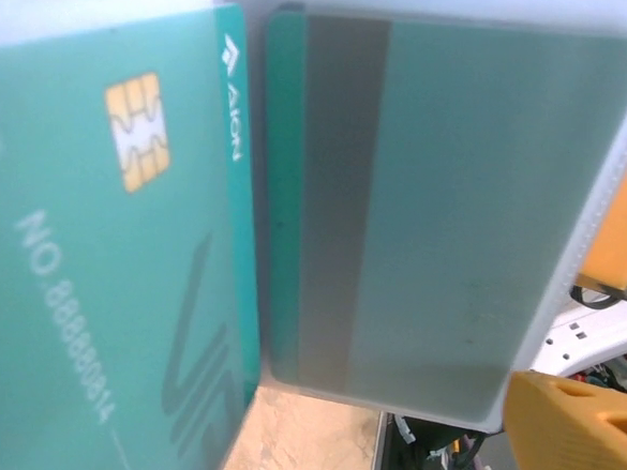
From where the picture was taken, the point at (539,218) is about 72 millimetres away.
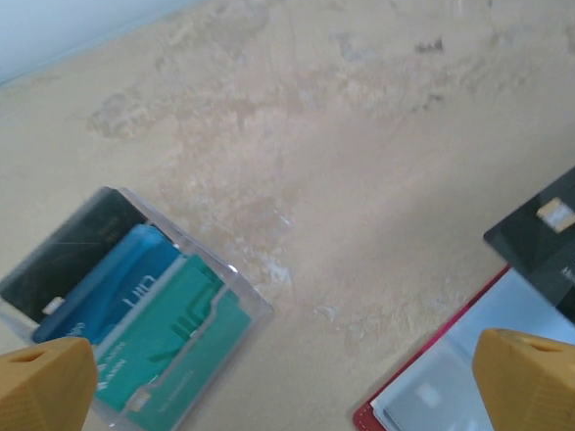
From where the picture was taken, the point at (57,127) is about 396 millimetres away.
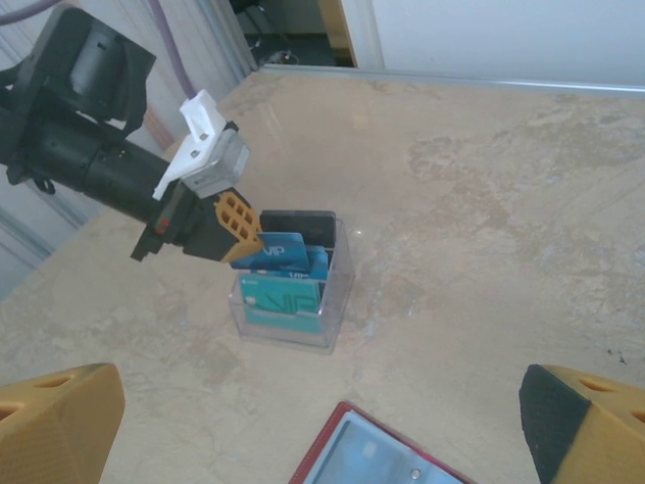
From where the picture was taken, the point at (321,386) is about 367 millimetres away.
